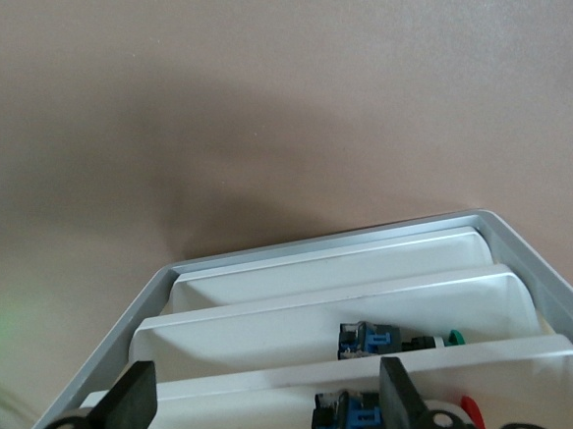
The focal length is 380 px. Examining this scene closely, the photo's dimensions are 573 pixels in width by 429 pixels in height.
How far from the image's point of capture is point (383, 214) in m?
0.307

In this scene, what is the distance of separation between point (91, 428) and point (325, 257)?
8.47 inches

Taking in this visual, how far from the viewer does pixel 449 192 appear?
0.958 ft

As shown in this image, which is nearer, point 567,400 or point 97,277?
point 567,400

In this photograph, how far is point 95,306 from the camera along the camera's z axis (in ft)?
1.270

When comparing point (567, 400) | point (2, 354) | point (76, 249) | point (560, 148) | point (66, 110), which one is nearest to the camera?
point (567, 400)

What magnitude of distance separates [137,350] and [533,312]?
0.246m

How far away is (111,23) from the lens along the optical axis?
0.275m

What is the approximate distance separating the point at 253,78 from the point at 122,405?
0.226 m

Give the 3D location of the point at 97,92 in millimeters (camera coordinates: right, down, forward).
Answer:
(-145, -94, 297)

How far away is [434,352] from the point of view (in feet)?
0.568

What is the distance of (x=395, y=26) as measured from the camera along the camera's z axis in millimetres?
252

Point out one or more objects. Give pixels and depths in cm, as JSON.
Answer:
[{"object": "drawer", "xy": [221, 397], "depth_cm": 18.9}]

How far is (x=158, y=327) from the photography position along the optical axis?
0.858 feet

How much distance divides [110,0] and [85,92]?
0.230 ft

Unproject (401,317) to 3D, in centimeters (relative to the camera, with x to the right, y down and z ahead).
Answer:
(7.4, 6.6, 24.0)

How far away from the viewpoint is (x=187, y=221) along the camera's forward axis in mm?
333

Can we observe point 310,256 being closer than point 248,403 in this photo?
No
